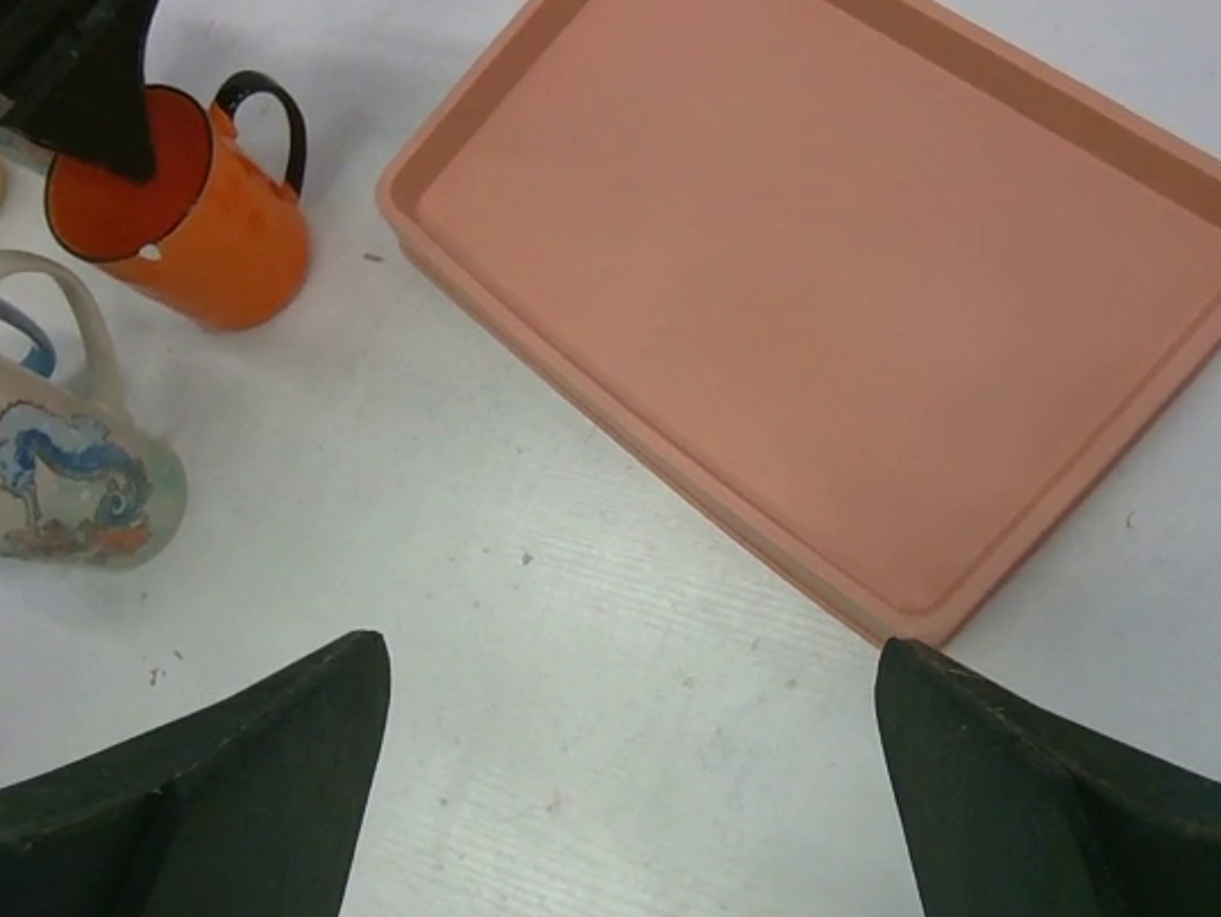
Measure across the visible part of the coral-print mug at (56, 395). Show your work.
Actual size ≈ 12.8 cm
Endpoints: (56, 266), (56, 559)
Size in the image = 559 - 266 = 293 px
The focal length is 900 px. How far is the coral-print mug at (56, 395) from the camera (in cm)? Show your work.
Depth = focal length × actual size / size in the image = 900 × 12.8 / 293 = 39.3 cm
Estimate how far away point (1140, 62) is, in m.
0.39
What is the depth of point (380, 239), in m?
0.46
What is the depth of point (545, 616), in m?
0.40
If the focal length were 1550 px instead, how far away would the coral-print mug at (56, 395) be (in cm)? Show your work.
Depth = focal length × actual size / size in the image = 1550 × 12.8 / 293 = 67.7 cm
